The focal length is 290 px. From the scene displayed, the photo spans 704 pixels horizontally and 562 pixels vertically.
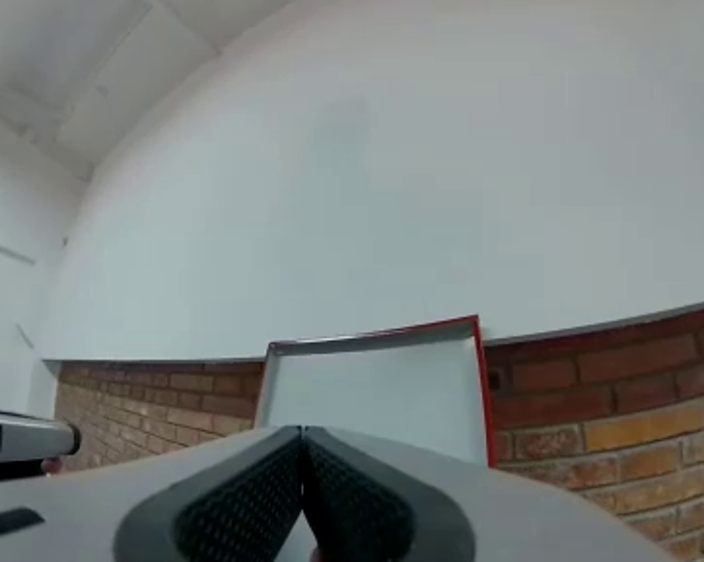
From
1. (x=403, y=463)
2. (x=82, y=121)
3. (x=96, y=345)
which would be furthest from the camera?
(x=82, y=121)

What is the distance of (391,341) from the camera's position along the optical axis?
0.45 meters

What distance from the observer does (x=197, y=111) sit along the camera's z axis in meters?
1.15

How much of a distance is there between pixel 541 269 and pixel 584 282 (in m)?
0.06

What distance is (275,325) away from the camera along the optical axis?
56.8 centimetres

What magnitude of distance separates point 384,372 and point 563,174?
1.397 feet

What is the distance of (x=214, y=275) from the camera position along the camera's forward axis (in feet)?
2.30

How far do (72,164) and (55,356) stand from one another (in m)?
1.80

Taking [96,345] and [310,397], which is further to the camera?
[96,345]

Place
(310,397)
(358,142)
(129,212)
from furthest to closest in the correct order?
(129,212)
(358,142)
(310,397)

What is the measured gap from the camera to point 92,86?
1.32 meters

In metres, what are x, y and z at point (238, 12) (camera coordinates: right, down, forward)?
(-0.563, -1.446, 1.157)

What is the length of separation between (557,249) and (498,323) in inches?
5.51

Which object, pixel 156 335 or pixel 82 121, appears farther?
pixel 82 121

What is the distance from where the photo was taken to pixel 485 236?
0.45 metres

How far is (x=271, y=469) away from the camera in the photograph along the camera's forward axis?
0.274 ft

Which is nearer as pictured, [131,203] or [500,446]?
[500,446]

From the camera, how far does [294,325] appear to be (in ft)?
1.79

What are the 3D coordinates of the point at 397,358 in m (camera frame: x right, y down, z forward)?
(0.069, 0.115, 0.432)

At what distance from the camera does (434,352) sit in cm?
41.2

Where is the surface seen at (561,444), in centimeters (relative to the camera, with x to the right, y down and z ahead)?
(35.9, 27.4, 42.0)

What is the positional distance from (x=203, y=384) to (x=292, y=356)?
48.3cm

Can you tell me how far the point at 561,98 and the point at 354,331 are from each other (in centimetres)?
58.2
